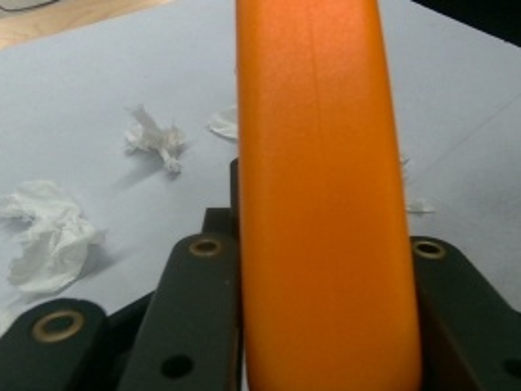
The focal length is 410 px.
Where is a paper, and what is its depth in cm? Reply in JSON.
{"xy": [59, 237], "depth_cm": 19.8}
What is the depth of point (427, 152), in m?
0.28
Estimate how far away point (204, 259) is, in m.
0.08
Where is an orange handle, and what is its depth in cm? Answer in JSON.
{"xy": [331, 325], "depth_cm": 6.5}
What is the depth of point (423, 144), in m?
0.28
